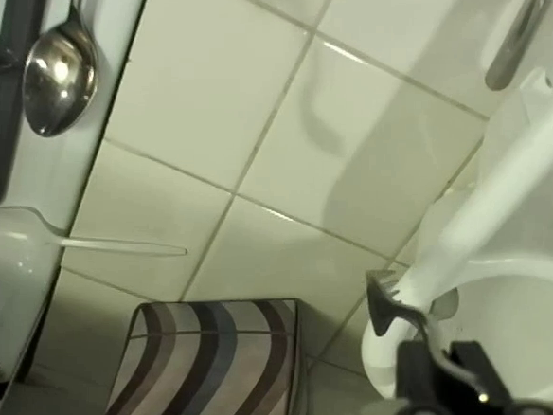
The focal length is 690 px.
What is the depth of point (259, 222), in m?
0.438
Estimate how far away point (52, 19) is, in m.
0.362
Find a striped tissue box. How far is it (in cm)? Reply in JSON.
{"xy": [204, 396], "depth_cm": 42.0}
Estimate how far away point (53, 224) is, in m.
0.454
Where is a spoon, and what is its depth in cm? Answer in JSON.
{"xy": [61, 63], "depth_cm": 36.4}
